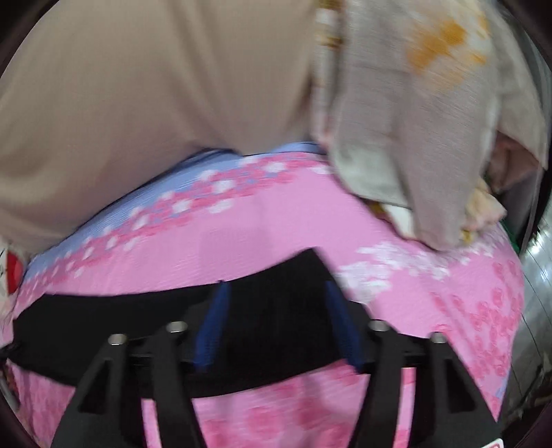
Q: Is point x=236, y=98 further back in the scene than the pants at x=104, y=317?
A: Yes.
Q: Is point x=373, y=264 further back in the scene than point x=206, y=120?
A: No.
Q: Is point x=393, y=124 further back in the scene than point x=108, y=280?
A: No.
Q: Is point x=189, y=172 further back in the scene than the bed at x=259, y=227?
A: Yes.
